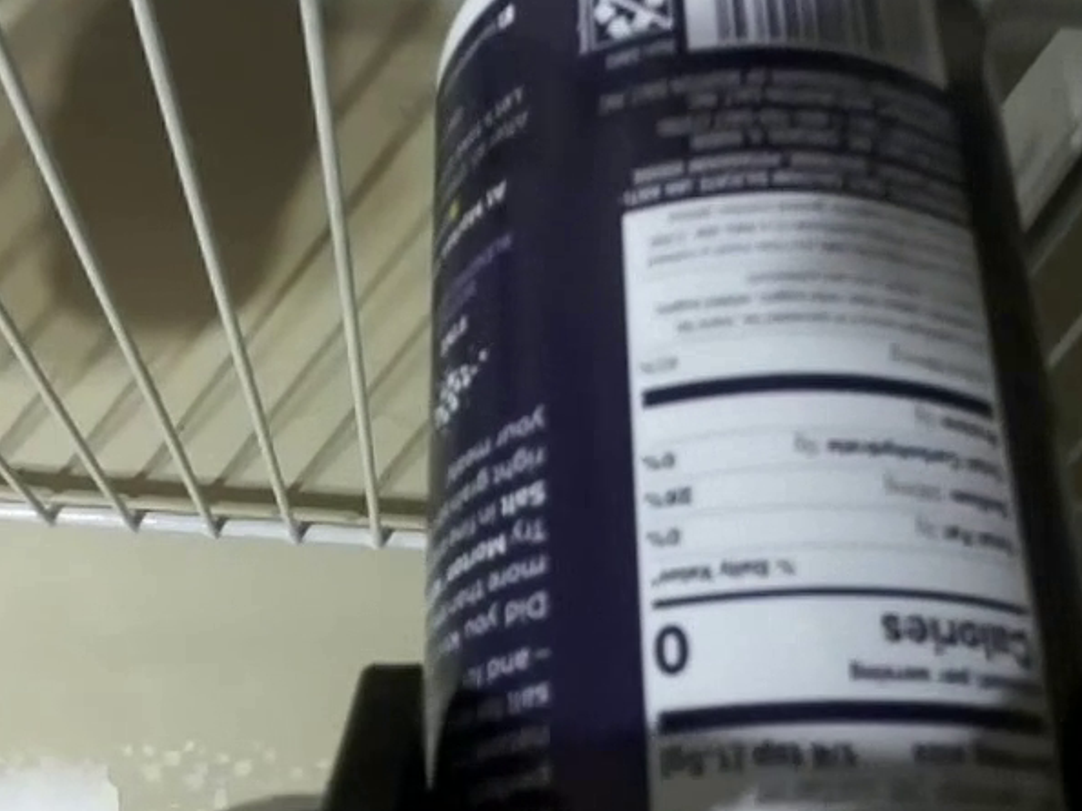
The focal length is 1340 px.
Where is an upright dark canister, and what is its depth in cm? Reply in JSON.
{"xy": [736, 460], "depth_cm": 13.1}
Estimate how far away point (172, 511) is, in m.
0.405
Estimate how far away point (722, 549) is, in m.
0.128
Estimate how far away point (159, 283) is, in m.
0.282
